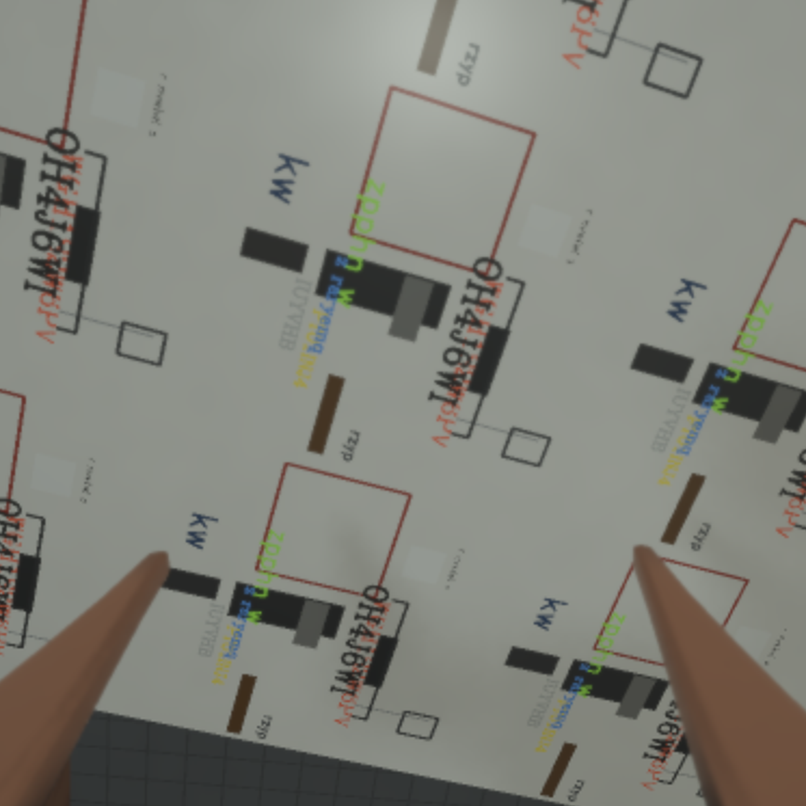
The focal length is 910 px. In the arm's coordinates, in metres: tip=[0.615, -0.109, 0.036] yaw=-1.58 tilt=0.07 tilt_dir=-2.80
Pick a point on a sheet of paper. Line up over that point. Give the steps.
Sheet of paper: at (433, 281)
Spot straight below the gripper: (413, 381)
Gap right in the image ≈ 0.005 m
Gap up in the image ≈ 0.021 m
Image right, in the arm's axes = (cos(yaw), sin(yaw)) = (cos(-1.58), sin(-1.58)) = (-0.009, -1.000)
Image up, in the arm's axes = (-sin(yaw), cos(yaw)) = (1.000, -0.009)
Move = gap right × image right + gap up × image up = 0.005 × (-0.009, -1.000) + 0.021 × (1.000, -0.009) = (0.021, -0.005) m
New position = tip + move = (0.615, -0.109) + (0.021, -0.005) = (0.636, -0.114) m
Distance to move = √(0.021² + (-0.005)²) = 0.022 m
Lined up already (within 0.02 m)? 0.022 ≥ 0.02, so no
